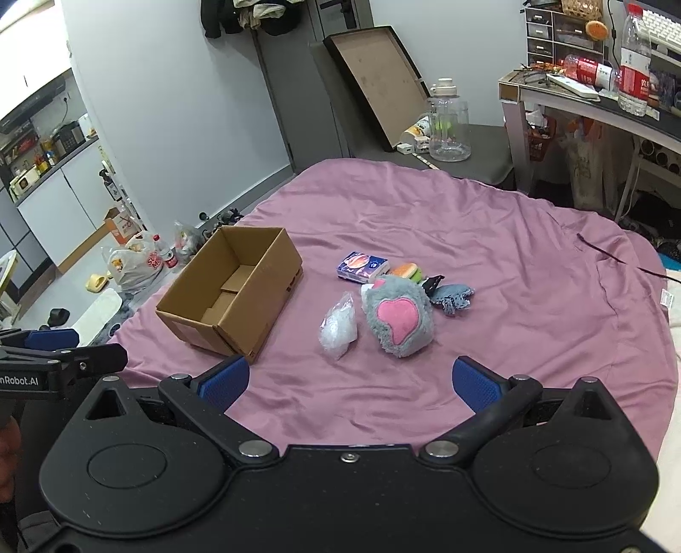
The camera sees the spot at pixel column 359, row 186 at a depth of 67.4 cm.
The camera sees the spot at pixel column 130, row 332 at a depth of 51.4 cm.
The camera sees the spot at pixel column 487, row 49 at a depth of 73.3 cm.
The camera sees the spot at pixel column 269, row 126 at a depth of 160.2 cm.
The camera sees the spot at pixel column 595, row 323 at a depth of 32.4 cm.
